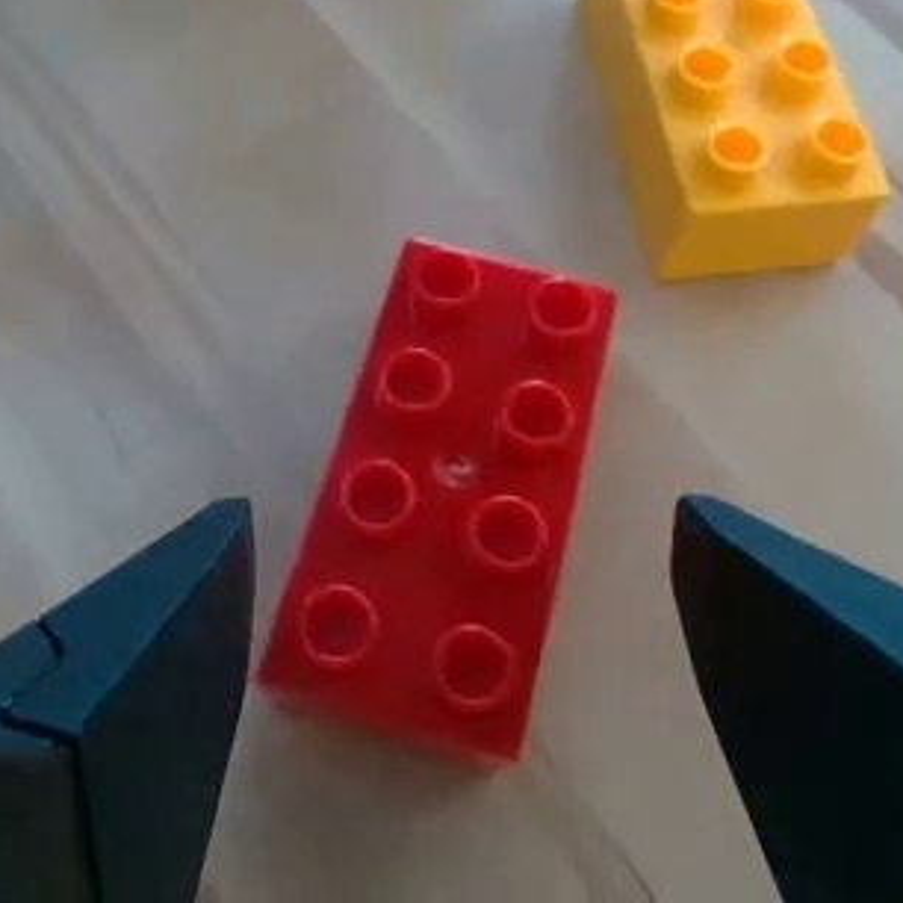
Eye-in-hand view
Does the yellow block seen at (733, 45) come before or after the image centre in a right-to-left scan?
(A) after
(B) before
B
If you slide a card upward over the picture from the bottom, which of the red block seen at (450, 497) or the yellow block seen at (733, 45) disappears later?
(A) the red block
(B) the yellow block
B
Which half of the picture (right or left) would you mask so that the yellow block seen at (733, 45) disappears?
(A) right
(B) left
A
If you swept your eyes up from the bottom edge of the picture, which of the yellow block seen at (733, 45) or the red block seen at (450, 497) would you come to first?
(A) the yellow block
(B) the red block
B
